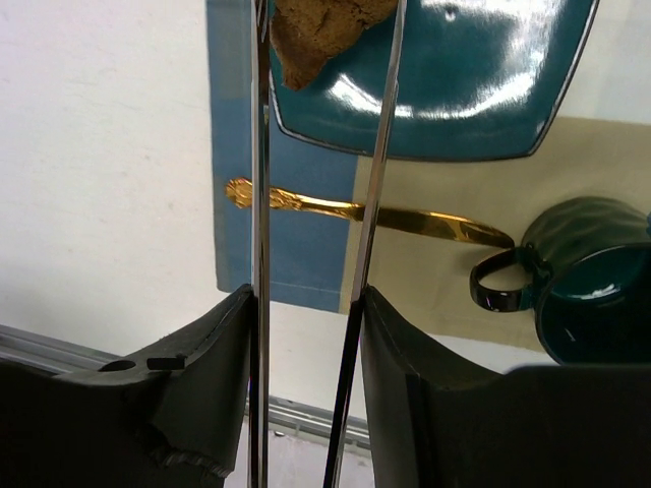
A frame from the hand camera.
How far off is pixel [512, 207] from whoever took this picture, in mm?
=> 276 mm
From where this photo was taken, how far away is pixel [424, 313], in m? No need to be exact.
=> 0.33 m
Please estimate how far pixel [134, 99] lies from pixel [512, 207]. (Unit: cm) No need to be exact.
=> 30 cm
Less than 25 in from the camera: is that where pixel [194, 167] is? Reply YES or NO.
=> YES
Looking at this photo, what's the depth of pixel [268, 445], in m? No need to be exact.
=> 0.45 m
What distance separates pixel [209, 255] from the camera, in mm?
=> 364 mm
